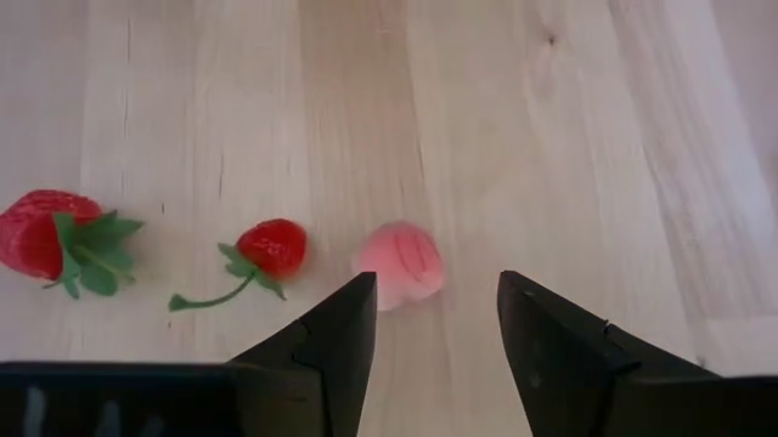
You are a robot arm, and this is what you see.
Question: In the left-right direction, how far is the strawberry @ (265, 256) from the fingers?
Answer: Left 53 millimetres.

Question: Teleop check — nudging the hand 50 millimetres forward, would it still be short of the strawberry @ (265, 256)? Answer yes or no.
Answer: No.

